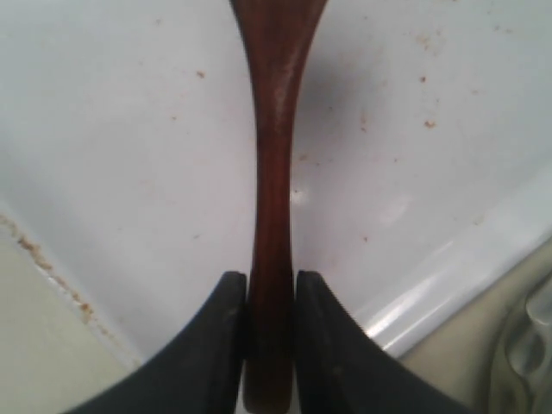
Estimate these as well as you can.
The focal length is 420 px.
estimated 3D distance, pixel <510, 154> to pixel <318, 195>: 7.4 cm
pixel <217, 38> z distance from camera: 13.3 cm
sensor-to-pixel <524, 227> distance: 16.0 cm
pixel <524, 227>–pixel <62, 372> distance: 17.0 cm
true distance pixel <317, 383> to pixel <217, 38>: 10.3 cm
pixel <62, 372> z distance from camera: 13.9 cm
pixel <317, 383> distance to camera: 7.8 cm
